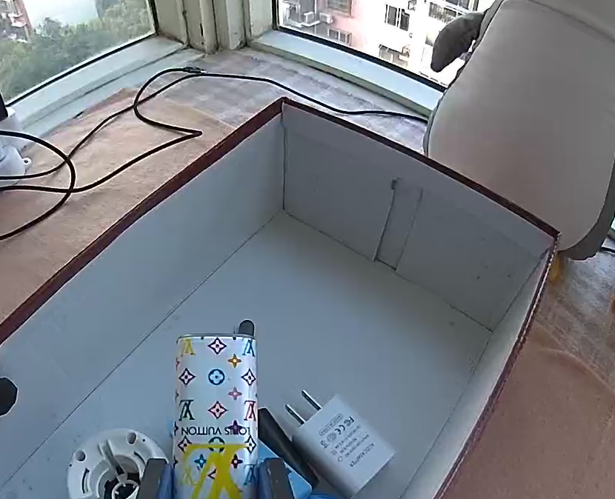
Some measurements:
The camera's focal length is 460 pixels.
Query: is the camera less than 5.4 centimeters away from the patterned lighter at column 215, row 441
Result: No
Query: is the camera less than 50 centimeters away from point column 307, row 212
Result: Yes
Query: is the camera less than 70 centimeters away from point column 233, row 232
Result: Yes
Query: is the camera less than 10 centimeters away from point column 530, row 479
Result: No
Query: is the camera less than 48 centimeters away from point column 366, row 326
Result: Yes
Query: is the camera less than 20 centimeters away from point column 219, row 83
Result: No
